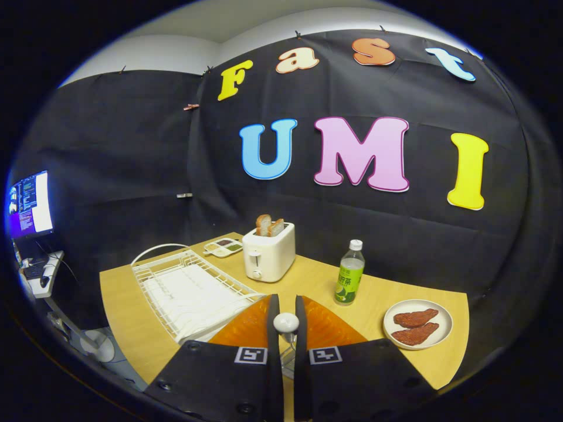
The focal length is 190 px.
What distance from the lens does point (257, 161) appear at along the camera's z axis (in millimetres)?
833

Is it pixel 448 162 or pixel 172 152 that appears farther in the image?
pixel 172 152

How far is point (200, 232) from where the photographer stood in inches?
44.47

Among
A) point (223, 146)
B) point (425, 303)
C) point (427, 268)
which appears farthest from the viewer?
point (223, 146)

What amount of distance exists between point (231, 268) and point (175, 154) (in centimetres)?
87.1

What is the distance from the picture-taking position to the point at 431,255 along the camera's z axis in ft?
1.673

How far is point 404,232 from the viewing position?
1.836ft

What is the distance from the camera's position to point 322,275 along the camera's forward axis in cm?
58.9

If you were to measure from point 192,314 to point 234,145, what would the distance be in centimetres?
85.2

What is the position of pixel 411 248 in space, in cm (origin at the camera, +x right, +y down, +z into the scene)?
(45.7, 14.6, 55.0)

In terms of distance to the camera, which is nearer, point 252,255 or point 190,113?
point 252,255

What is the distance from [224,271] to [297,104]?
2.601 ft

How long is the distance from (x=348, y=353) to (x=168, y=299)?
573 millimetres

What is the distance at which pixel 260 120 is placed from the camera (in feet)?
2.564

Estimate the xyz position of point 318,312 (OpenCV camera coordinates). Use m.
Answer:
(0.023, 0.073, 0.104)

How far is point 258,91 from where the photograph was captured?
0.754 meters

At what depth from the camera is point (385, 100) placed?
0.491m

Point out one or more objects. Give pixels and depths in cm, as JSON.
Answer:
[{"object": "green-labelled plastic bottle", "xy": [350, 273], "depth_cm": 39.9}, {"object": "light wooden table", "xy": [315, 281], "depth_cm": 56.1}, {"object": "small divided tray", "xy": [224, 247], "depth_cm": 79.2}]
